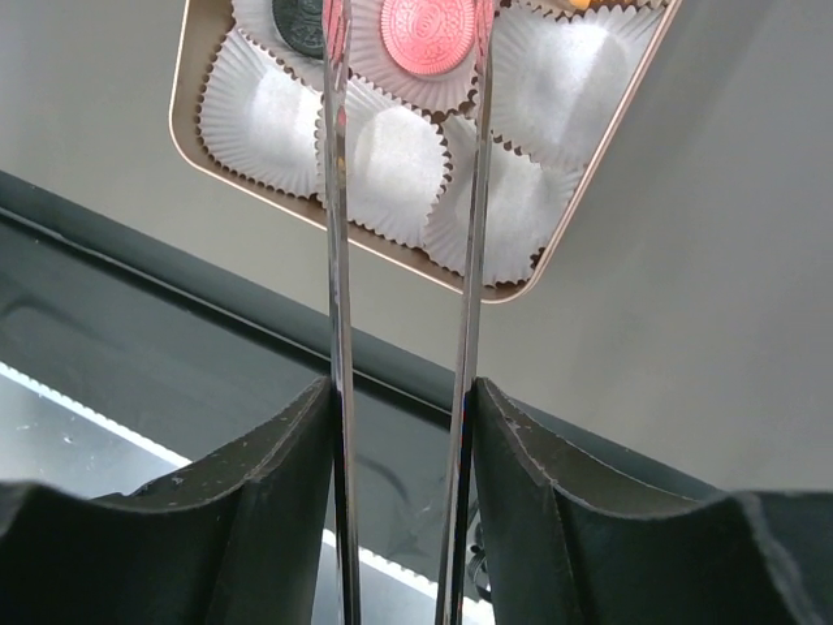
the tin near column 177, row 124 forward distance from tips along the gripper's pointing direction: 0.140 m
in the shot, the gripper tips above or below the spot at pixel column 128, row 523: above
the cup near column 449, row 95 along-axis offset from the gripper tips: 0.140 m
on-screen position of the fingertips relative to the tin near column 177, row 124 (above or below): below
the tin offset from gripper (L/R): 0.107 m left
